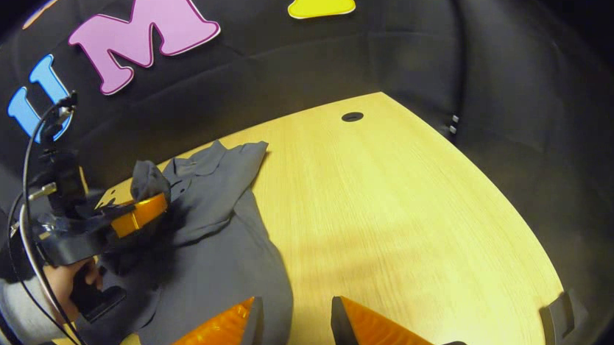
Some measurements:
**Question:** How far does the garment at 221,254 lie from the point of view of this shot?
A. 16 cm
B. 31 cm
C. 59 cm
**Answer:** B

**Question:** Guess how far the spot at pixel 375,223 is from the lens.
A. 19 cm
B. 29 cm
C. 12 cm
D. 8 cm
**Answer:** B

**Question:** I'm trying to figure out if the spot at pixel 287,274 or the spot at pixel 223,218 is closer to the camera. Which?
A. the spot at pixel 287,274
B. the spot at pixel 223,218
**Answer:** A

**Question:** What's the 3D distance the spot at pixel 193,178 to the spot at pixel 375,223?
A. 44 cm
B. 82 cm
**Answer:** A

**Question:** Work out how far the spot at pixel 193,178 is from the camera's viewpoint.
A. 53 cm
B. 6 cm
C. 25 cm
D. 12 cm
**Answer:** A

